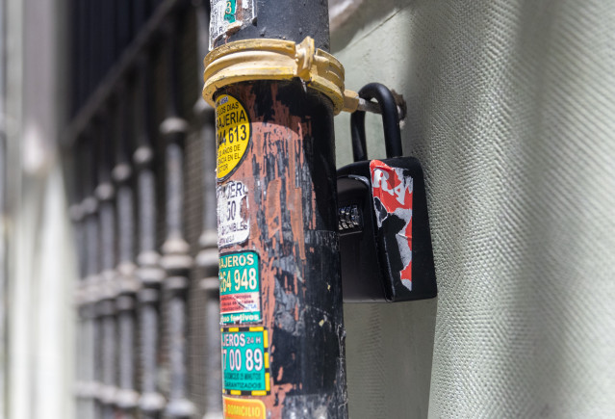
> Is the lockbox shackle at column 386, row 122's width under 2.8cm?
No.
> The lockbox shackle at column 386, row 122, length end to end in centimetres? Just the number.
6.5
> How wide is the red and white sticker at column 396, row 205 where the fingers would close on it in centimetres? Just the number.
2.9
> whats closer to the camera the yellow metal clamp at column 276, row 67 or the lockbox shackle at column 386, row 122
yellow metal clamp
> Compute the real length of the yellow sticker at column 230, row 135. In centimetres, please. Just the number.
5.9
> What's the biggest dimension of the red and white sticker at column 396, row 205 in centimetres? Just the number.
10.7
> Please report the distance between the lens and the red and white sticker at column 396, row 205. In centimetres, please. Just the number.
86.0
